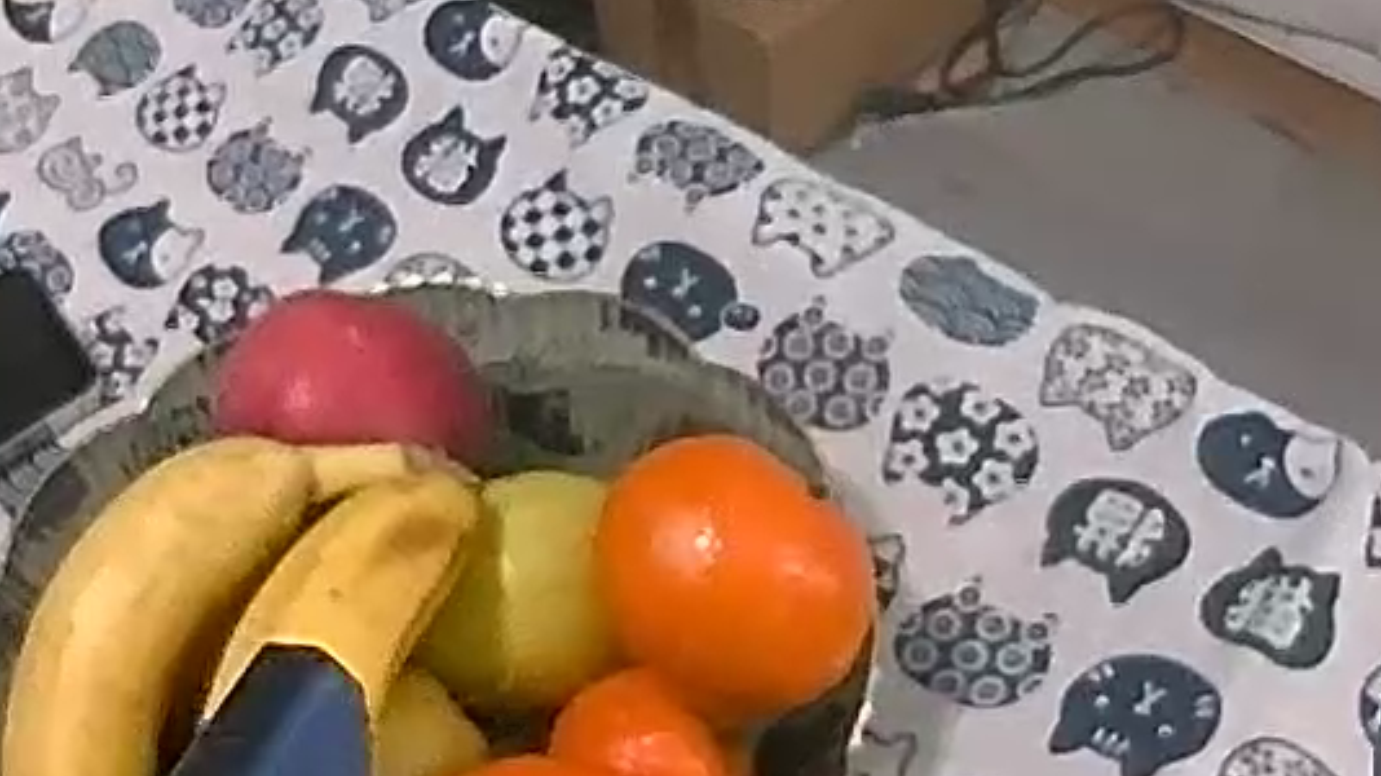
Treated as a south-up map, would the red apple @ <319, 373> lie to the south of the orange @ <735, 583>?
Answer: Yes.
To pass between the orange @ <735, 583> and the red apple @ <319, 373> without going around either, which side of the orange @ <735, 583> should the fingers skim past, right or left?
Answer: Left.
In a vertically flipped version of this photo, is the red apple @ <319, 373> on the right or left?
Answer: Left.
